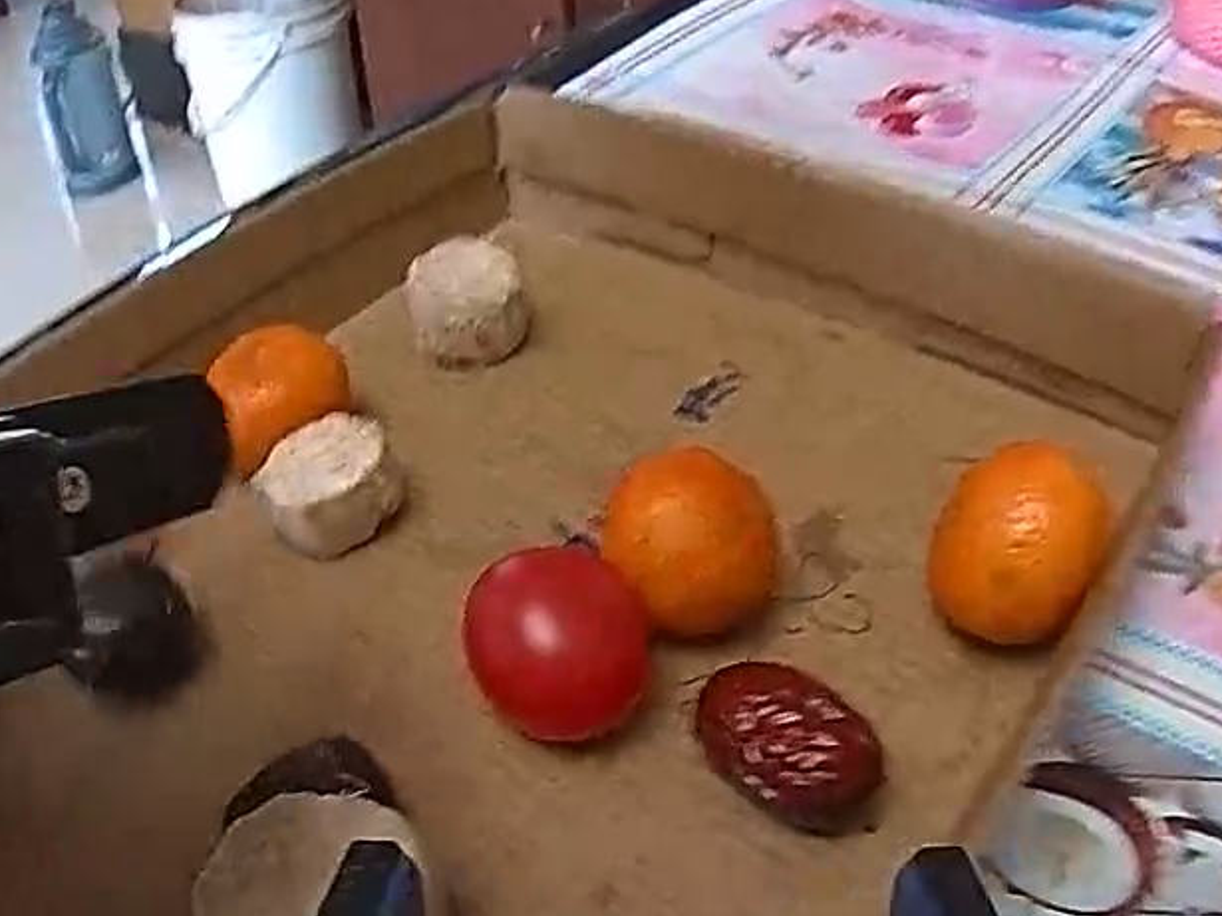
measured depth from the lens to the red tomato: 186 millimeters
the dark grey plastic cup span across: no dark grey plastic cup in view
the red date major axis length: 32 millimeters
